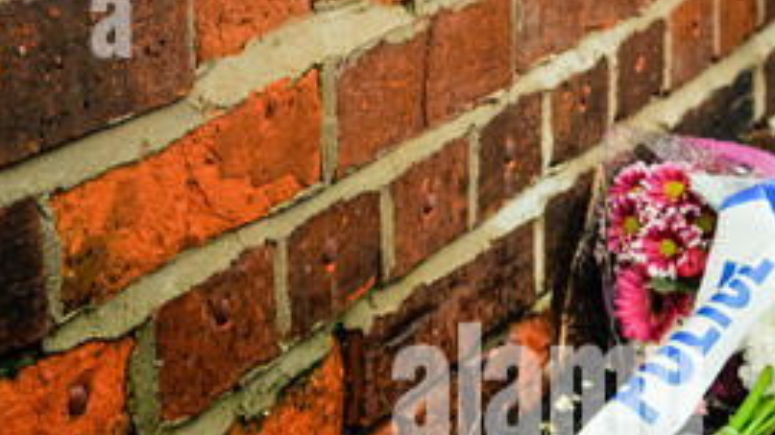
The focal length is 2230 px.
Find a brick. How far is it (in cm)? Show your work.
Position in the image: (188, 191)
Opposite edges: (64, 266), (321, 110)
Apparent size = √((321 − 64)² + (266 − 110)²) = 301 px
Actual size ≈ 15.6 cm
Depth = focal length × actual size ÷ apparent size = 2230 × 15.6 ÷ 301 = 115.6 cm
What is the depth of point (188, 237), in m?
1.169
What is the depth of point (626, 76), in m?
1.587
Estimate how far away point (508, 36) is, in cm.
140.3
